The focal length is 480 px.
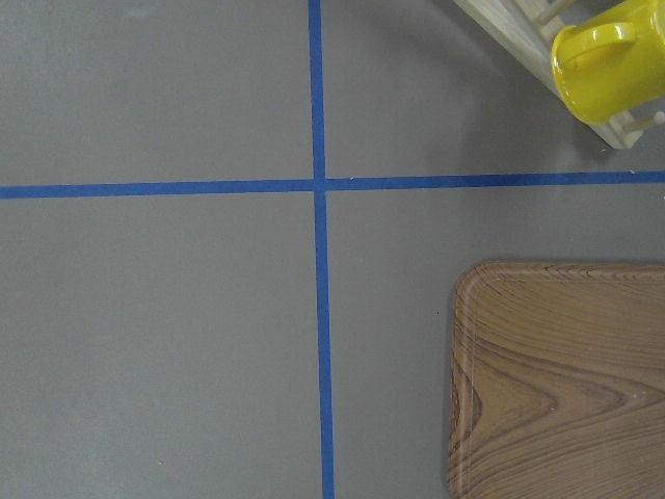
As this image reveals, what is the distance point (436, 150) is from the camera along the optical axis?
1.318ft

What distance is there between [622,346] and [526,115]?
0.209 m

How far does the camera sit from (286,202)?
15.77 inches

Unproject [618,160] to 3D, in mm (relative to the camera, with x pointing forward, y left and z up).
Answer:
(408, -242, 77)

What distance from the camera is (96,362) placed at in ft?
1.325

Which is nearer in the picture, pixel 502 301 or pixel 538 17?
pixel 538 17

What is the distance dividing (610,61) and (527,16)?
0.234ft

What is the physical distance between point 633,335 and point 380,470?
24.1 cm

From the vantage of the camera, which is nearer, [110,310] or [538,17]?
[538,17]

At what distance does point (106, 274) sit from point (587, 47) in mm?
389

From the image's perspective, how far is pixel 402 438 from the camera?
0.415 meters

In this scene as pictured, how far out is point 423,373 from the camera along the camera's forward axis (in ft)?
1.353

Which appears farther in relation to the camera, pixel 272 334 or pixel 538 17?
pixel 272 334

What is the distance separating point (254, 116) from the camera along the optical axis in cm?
39.5

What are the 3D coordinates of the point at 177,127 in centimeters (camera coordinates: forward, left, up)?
(39.3, 12.7, 10.1)

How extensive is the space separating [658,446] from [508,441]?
0.130m

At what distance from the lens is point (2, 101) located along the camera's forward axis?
38.8cm

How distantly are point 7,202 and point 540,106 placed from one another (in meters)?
0.447

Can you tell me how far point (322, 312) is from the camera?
0.407 metres

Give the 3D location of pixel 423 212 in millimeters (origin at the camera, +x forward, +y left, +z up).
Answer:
(405, -76, 33)

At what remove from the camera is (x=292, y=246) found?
40.3cm
